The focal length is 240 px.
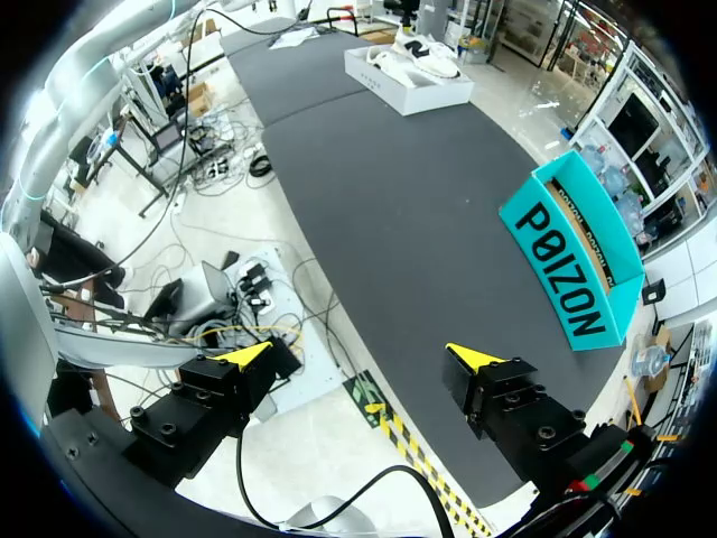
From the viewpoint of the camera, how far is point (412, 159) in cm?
53.2

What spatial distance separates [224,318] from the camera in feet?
3.337

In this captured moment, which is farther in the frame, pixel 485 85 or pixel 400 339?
pixel 485 85

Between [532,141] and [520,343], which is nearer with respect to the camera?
[520,343]

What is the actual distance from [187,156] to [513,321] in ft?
7.143

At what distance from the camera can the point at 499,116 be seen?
5.716 feet

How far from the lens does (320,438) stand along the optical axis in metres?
0.979

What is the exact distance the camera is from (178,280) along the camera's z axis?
2.836ft

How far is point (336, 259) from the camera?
0.458 m

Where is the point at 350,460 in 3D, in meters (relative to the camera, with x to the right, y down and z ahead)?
(-0.055, 1.034, 0.935)

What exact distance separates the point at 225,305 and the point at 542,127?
329.6 centimetres

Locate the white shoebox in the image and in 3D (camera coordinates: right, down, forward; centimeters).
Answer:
(409, 80), at (15.2, -57.2, 56.4)

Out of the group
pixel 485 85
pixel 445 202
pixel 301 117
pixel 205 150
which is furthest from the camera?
pixel 485 85

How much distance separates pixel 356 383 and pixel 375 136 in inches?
41.77

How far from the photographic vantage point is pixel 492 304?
41.9 centimetres

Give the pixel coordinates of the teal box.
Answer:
(573, 269)

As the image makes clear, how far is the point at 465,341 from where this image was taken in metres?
0.401

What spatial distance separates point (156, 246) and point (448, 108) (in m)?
2.050

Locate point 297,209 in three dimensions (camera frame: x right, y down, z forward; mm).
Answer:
(-138, -120, 497)
